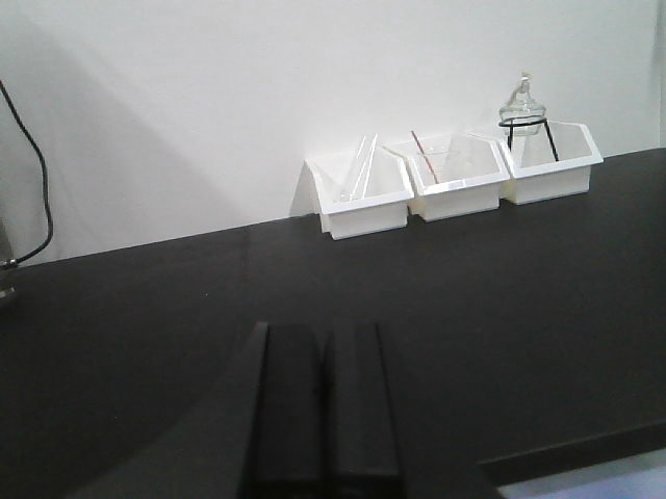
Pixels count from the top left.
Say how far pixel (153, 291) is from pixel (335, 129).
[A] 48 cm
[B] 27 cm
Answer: [A] 48 cm
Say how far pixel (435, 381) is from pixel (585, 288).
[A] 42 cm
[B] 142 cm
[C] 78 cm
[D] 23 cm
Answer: [D] 23 cm
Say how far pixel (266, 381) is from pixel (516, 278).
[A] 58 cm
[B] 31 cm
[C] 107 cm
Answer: [A] 58 cm
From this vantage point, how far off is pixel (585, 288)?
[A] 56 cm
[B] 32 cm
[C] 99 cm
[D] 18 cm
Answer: [A] 56 cm
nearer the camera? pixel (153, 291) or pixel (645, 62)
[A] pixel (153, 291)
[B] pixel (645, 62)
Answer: [A] pixel (153, 291)
